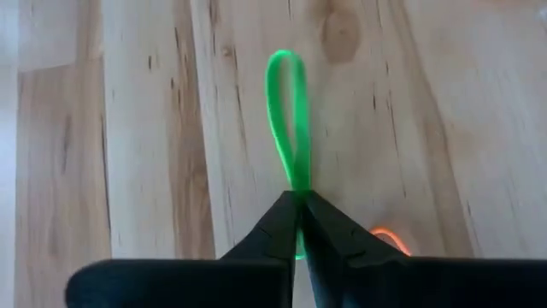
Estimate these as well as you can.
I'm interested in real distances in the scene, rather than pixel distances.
Q1. Find the distance between point x=356, y=17 and point x=79, y=239.
A1. 14.6 centimeters

Q2. Can you tell me whether point x=338, y=228 or point x=431, y=239 is closer to the camera?
A2. point x=338, y=228

Q3. What's the distance from my viewpoint to point x=356, y=17?
A3. 11.4 centimeters

Q4. Estimate, in the real 3D scene, the distance from point x=431, y=239 to point x=175, y=235.
A4. 9.6 centimeters

Q5. Less than 20 centimeters from the camera: is that where point x=79, y=239 is?
A5. yes

